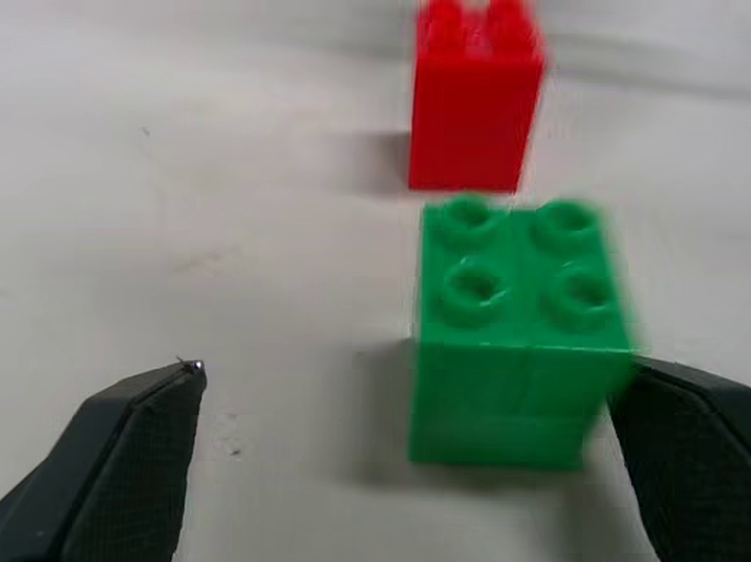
1. To push the green cube at (522, 342) off the farther of the photo's left and right edges, which side of it do I poke, left or right?
right
2. With scissors working up from the picture's bottom, which of the red cube at (477, 56) or the green cube at (522, 342) do they reach first?
the green cube
